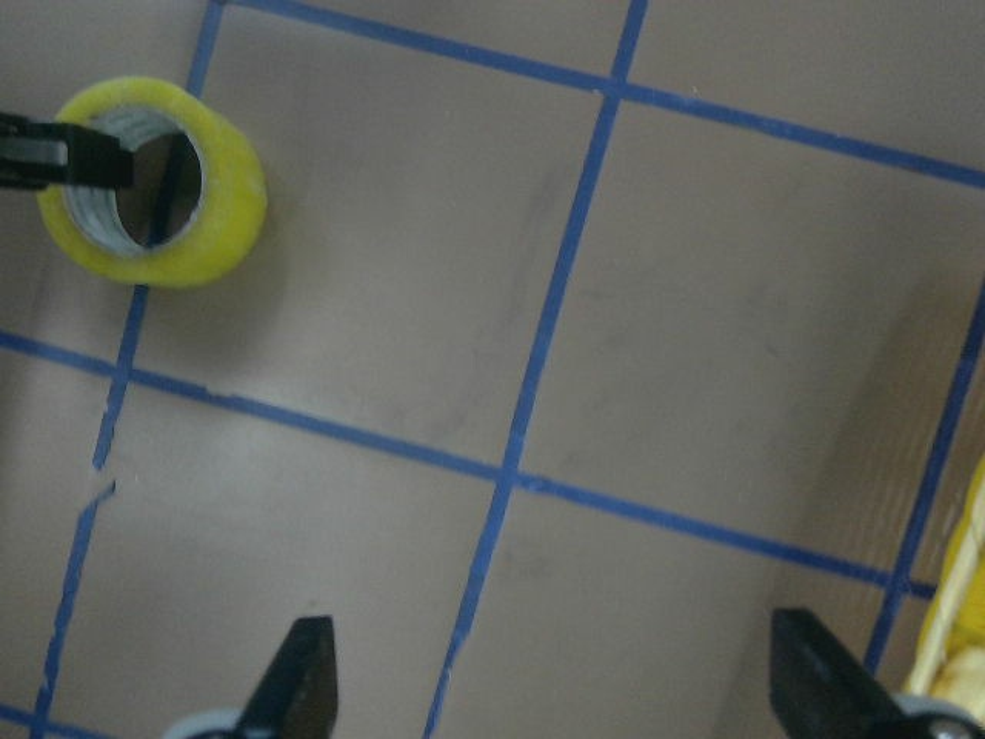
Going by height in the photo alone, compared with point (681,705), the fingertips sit higher.
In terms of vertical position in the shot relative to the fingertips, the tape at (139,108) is further up.
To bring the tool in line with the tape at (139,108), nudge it left.
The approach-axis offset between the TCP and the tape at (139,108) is 24.7 centimeters.
